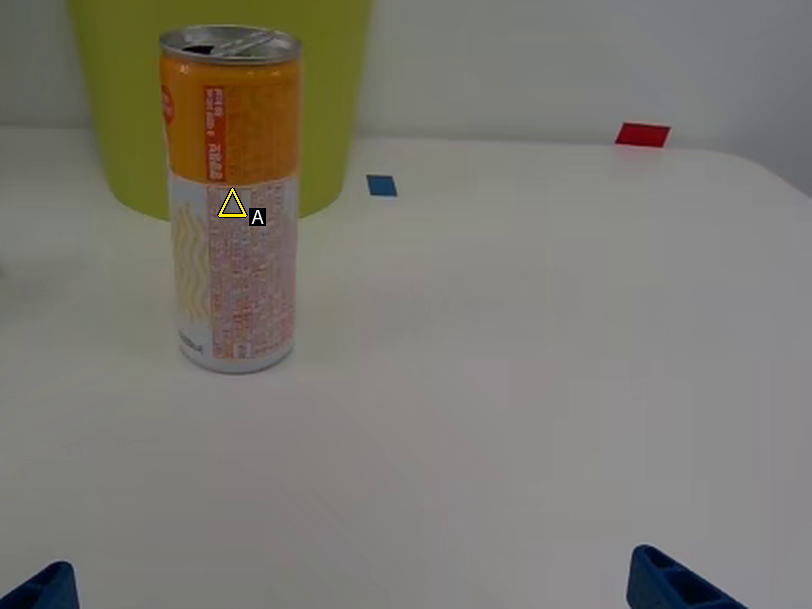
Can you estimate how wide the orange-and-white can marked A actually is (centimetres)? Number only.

4.9

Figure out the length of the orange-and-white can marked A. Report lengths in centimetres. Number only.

13.9

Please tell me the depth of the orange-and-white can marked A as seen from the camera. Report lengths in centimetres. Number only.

27.7

